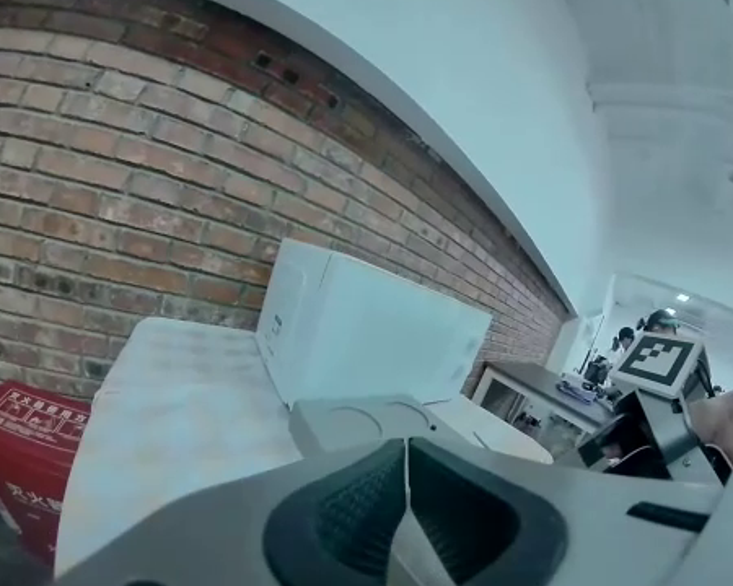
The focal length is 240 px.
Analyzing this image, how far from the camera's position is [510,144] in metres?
0.76

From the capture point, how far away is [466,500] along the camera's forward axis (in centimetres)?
5.9

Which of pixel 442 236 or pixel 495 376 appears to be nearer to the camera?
pixel 442 236

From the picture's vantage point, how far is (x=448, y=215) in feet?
2.91

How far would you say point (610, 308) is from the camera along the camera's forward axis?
280.9cm

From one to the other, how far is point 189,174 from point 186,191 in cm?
3.5

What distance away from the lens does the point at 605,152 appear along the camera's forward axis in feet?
4.93

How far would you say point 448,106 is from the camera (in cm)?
58.4

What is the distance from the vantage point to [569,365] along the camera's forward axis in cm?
226.5

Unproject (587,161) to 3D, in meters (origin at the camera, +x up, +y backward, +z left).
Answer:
(1.000, -1.261, -1.517)

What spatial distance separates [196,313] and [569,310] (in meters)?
2.96

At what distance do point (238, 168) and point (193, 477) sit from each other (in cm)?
57.6

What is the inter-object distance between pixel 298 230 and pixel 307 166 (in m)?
0.16

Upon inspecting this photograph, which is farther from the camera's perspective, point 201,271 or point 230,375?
point 201,271

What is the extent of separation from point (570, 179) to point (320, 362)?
171.7cm

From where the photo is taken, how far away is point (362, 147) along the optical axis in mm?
649

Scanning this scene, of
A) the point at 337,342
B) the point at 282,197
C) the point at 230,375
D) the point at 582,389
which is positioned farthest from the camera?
the point at 582,389

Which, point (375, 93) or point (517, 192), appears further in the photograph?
point (517, 192)

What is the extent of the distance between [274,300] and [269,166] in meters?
0.32

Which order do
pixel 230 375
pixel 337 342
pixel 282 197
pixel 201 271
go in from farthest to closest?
pixel 282 197, pixel 201 271, pixel 230 375, pixel 337 342

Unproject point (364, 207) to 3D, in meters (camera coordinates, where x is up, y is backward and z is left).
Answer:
(0.247, -0.702, 0.010)

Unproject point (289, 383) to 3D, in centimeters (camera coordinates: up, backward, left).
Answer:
(-13.6, -35.7, 12.1)

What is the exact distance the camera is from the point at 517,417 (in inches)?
77.47
